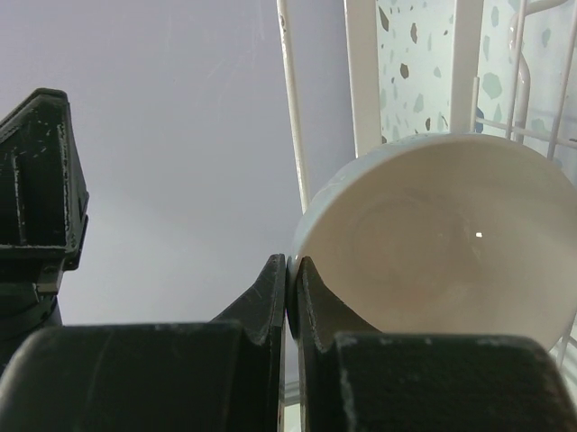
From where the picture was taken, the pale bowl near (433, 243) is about 166 mm away.
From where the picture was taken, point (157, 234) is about 561 mm away.
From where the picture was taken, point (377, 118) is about 180 mm away.
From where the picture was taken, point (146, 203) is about 537 mm away.
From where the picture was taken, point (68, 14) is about 420 mm away.
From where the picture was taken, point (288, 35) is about 153 mm away.
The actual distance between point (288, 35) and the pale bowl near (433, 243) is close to 114 mm.
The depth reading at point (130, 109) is 478 mm.
